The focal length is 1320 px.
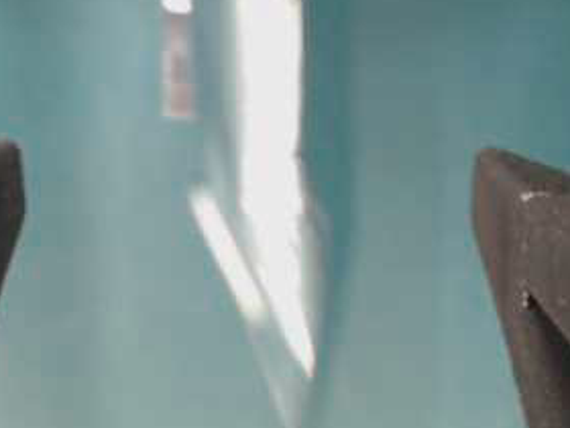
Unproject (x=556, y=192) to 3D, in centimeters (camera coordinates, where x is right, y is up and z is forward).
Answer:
(2.7, 0.2, 13.1)

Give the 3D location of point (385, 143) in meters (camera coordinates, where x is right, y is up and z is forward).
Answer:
(0.027, 0.019, 0.351)

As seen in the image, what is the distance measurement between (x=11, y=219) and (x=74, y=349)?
0.217 m

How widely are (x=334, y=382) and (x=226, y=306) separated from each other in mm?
40

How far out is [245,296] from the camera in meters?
0.363

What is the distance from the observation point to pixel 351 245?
362 millimetres

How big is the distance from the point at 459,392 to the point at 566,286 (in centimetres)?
26.9

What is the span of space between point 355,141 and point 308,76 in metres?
0.023

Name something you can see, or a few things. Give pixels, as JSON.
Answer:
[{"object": "bag", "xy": [269, 35]}]

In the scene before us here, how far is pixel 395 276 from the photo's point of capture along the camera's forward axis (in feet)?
1.205

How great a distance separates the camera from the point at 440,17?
13.32 inches

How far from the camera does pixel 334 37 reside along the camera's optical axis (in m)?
0.337

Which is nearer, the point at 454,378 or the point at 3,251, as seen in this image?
the point at 3,251

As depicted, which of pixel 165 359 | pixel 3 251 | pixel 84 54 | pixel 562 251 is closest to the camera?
pixel 562 251

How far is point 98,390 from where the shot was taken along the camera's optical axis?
1.210ft

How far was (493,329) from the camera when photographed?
1.242 ft

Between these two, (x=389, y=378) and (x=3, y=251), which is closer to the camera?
(x=3, y=251)

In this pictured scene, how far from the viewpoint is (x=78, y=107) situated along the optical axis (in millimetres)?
335
